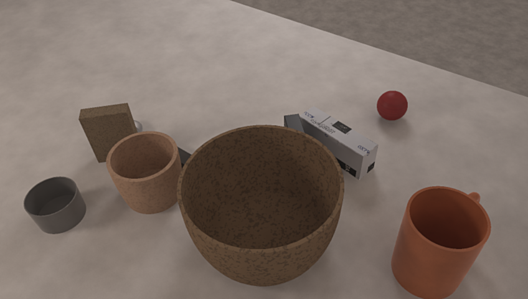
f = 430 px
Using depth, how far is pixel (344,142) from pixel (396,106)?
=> 4.6 inches
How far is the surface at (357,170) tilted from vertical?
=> 0 degrees
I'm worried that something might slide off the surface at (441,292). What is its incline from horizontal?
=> 88 degrees
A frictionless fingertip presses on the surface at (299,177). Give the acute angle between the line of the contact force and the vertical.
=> 75 degrees
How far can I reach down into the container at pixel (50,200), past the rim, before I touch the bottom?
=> 1.3 inches
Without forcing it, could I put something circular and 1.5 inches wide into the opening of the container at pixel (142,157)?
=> yep
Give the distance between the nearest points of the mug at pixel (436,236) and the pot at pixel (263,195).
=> 2.4 inches
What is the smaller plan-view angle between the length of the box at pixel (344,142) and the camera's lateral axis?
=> 47 degrees
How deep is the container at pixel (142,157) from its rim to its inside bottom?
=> 2.4 inches
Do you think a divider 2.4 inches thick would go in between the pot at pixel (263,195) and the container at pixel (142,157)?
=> nope
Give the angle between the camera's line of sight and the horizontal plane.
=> 45 degrees
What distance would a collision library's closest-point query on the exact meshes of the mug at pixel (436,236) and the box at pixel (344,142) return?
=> 4.0 inches
